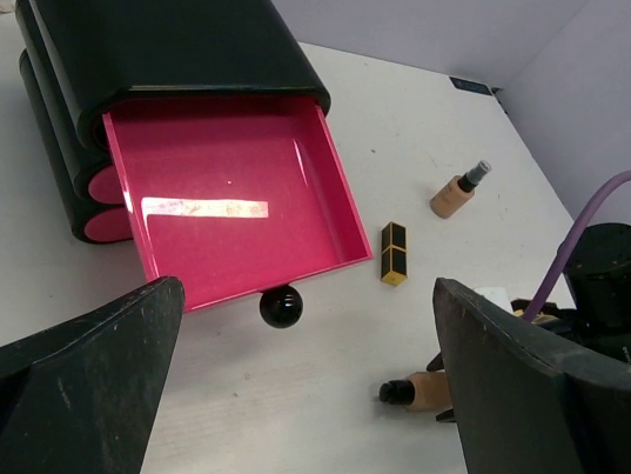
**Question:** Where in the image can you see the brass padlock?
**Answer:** No brass padlock in this image.

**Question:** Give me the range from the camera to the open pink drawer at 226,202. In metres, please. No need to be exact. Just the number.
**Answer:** 0.34

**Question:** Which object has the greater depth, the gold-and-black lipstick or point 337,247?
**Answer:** gold-and-black lipstick

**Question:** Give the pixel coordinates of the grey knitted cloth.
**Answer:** Not found.

